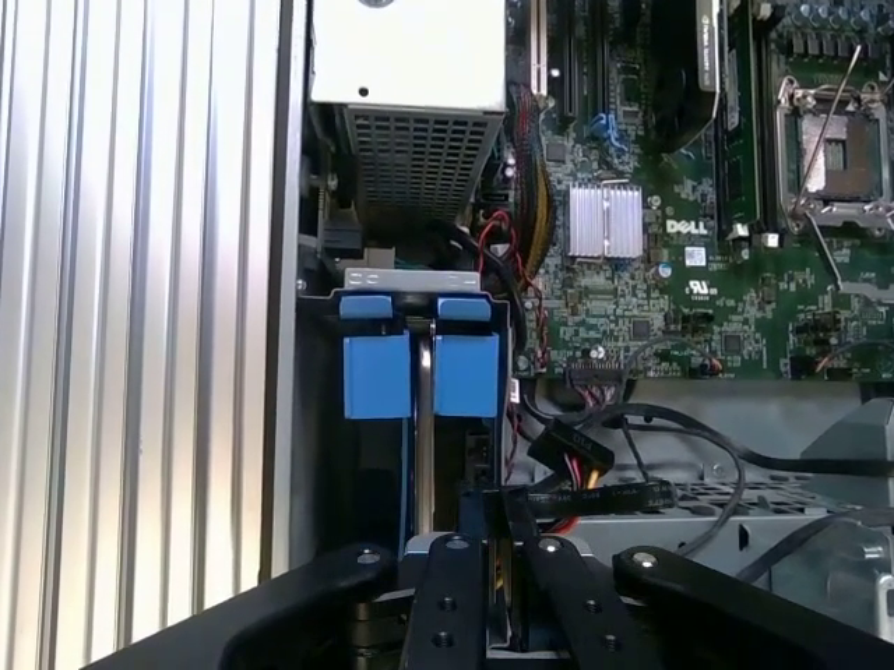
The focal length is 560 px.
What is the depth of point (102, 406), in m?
0.31
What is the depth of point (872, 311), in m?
0.34
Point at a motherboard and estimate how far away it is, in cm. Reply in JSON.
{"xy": [734, 189], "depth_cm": 32.6}
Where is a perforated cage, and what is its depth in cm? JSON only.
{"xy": [421, 159], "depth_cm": 21.6}
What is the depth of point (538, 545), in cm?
10.8
